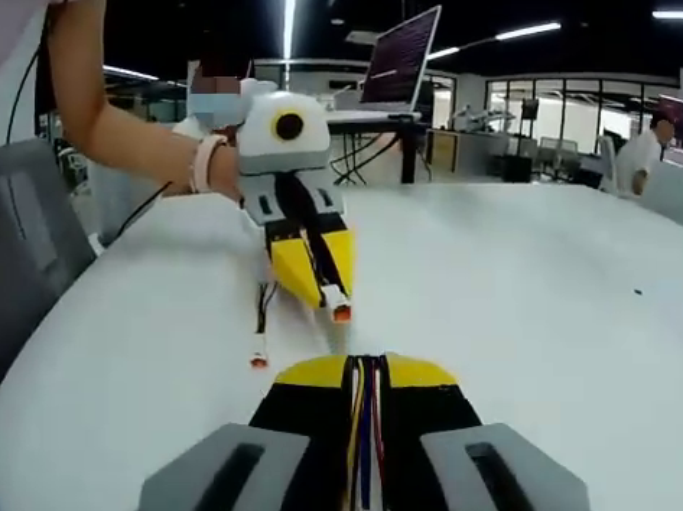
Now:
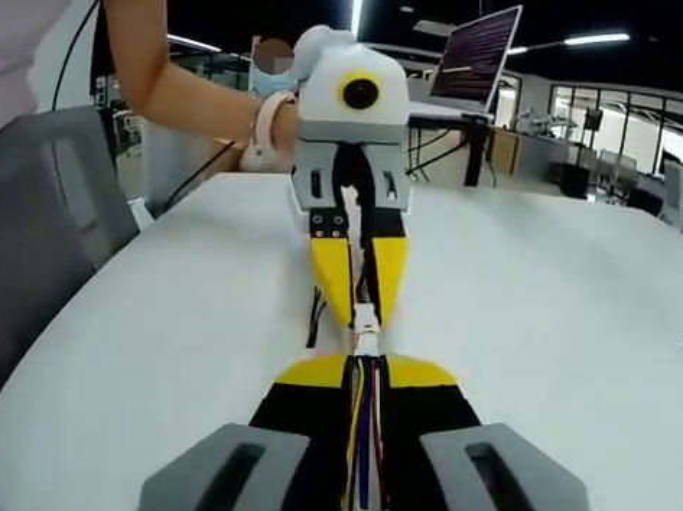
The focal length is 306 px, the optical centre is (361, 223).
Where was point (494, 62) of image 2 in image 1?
[417, 63]
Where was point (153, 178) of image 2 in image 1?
[103, 213]
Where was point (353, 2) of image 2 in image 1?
[284, 19]
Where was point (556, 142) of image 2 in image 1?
[495, 135]
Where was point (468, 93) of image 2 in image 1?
[395, 95]
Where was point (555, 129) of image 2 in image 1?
[493, 123]
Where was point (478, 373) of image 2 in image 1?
[420, 340]
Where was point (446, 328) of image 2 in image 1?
[386, 305]
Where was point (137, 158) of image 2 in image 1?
[86, 194]
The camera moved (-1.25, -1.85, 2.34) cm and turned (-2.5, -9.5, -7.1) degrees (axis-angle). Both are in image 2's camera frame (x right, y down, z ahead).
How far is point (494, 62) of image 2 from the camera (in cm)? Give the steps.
Match in image 1: (417, 63)
Lens distortion: too large to triangulate
Depth ≈ 49.6 cm
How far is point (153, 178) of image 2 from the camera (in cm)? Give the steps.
Match in image 1: (103, 213)
Lens distortion: too large to triangulate
Depth ≈ 79.9 cm
